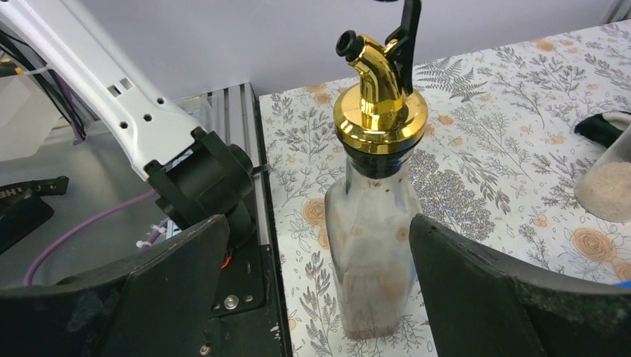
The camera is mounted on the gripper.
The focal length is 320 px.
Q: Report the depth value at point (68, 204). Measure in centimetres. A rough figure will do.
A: 45 centimetres.
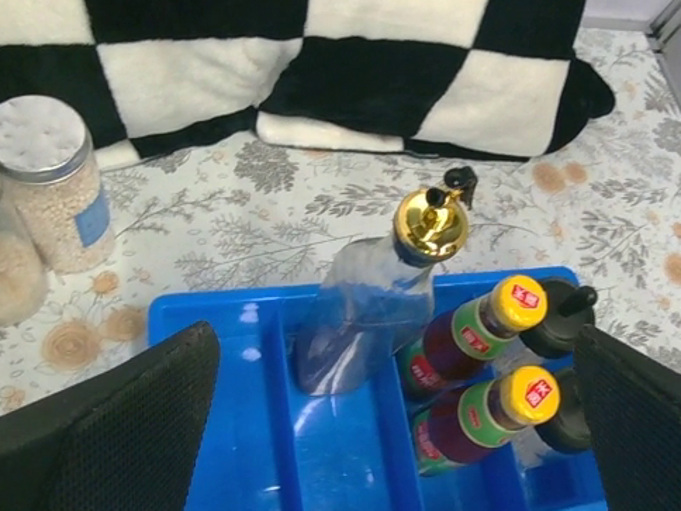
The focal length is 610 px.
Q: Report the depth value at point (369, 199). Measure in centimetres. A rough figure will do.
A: 60 centimetres.
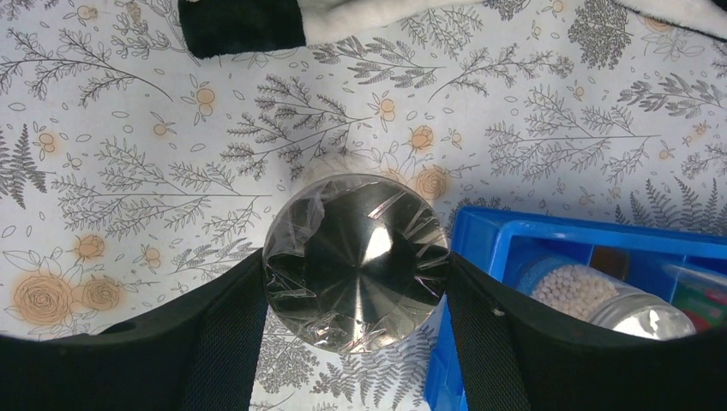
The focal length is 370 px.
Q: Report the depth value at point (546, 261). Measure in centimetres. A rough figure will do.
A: 25 centimetres.
